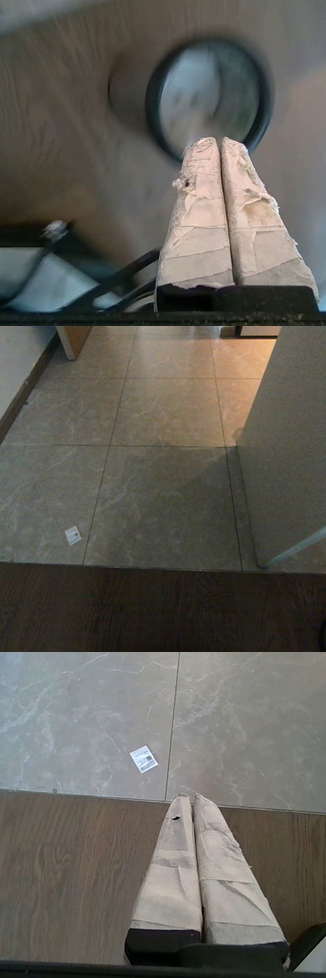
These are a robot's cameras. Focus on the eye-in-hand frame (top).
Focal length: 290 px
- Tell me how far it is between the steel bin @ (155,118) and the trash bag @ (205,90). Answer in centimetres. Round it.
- 18 cm
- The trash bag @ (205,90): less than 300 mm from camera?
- nope
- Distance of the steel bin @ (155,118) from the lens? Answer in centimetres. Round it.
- 42 cm
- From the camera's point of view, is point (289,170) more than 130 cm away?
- nope
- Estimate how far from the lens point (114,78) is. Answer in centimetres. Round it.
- 70 cm
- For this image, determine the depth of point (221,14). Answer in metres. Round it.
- 0.75 m
